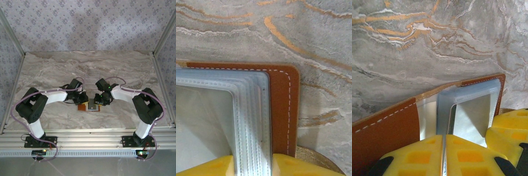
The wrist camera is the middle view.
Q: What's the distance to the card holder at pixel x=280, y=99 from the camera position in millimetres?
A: 81
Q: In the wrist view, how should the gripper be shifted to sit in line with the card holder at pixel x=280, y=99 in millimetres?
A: right: 12; up: 36
